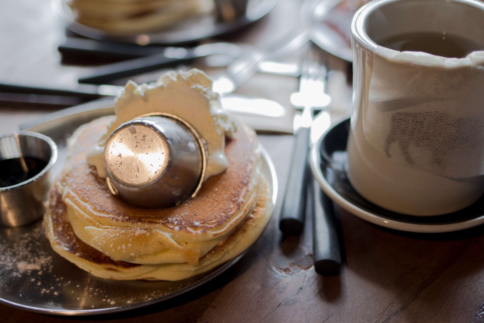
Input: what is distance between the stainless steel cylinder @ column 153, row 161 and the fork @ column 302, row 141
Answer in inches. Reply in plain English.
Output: approx 5.0 inches
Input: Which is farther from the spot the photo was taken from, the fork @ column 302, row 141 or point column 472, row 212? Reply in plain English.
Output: The fork @ column 302, row 141, by depth.
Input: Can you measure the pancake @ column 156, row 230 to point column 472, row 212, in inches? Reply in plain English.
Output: Roughly 7.0 inches.
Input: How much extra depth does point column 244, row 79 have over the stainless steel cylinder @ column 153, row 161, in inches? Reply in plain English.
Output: That's about 7.3 inches.
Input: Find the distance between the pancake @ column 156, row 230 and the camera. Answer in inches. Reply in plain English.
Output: The pancake @ column 156, row 230 sits about 12.7 inches away.
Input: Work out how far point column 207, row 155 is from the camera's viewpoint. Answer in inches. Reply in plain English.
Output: Approximately 13.9 inches.
